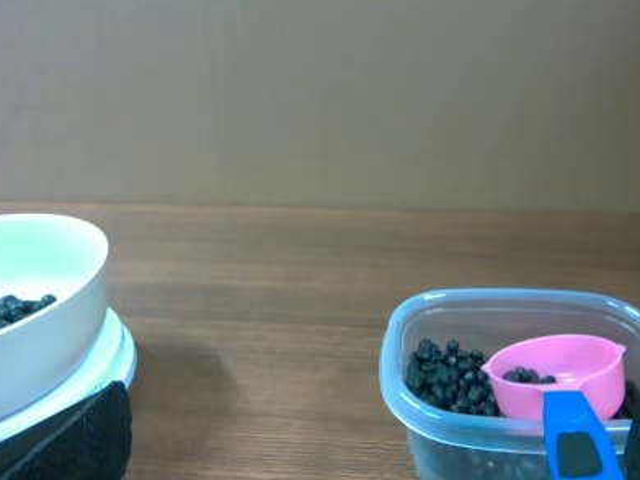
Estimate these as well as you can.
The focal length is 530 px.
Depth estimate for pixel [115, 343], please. approx. 0.366 m
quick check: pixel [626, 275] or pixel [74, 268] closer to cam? pixel [74, 268]
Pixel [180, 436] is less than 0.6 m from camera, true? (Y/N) Y
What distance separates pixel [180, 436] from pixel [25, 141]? approx. 0.482 m
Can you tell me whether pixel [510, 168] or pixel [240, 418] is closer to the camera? pixel [240, 418]
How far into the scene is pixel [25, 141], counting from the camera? approx. 0.669 m
